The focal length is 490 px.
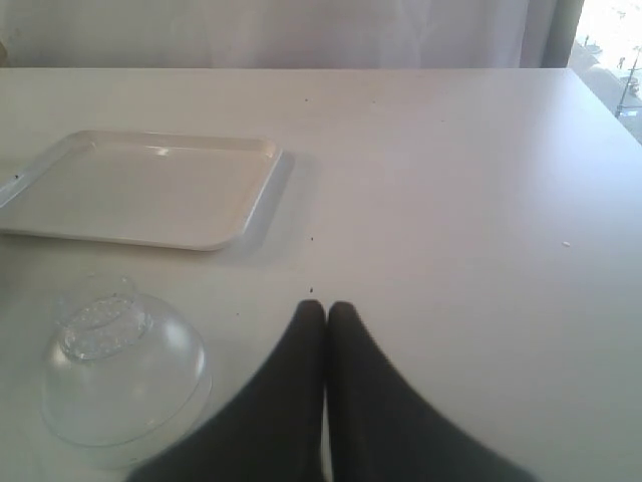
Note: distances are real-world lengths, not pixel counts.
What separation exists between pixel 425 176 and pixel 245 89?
0.30 meters

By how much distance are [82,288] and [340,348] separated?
239 millimetres

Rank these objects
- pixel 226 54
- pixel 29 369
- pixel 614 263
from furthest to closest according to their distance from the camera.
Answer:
pixel 226 54
pixel 614 263
pixel 29 369

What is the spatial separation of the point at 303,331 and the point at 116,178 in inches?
16.64

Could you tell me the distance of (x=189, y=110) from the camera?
593mm

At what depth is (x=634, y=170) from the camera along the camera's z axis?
0.45m

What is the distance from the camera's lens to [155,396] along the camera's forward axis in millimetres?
249

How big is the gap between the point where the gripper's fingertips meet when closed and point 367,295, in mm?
222

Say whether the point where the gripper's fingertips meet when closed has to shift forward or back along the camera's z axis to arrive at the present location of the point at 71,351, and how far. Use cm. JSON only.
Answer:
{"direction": "forward", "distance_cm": 12.4}

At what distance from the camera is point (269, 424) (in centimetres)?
6.9

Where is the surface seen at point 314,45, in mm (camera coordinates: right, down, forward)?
(-7, -243, 694)

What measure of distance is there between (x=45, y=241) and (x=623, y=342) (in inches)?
16.45

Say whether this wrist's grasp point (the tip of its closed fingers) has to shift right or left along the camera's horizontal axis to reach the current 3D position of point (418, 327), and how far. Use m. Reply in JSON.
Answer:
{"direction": "right", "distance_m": 0.061}

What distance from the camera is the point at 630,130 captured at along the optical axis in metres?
0.55

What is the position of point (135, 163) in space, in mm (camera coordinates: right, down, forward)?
(-183, -56, 494)

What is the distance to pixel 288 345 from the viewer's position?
9.3 centimetres

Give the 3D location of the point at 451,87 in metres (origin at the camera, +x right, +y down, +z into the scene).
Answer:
(0.166, -0.164, 0.622)

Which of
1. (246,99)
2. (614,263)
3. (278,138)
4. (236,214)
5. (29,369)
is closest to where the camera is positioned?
(29,369)

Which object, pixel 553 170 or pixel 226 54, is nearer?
pixel 553 170

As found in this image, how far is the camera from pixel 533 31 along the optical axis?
67.3 centimetres

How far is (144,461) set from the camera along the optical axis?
25.1cm

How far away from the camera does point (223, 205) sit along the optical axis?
43.1cm

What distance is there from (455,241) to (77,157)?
0.38 meters

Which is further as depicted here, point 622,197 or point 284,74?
point 284,74

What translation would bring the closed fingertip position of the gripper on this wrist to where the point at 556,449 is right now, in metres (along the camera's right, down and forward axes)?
(0.117, 0.081, 0.130)

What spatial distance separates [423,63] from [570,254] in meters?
0.41
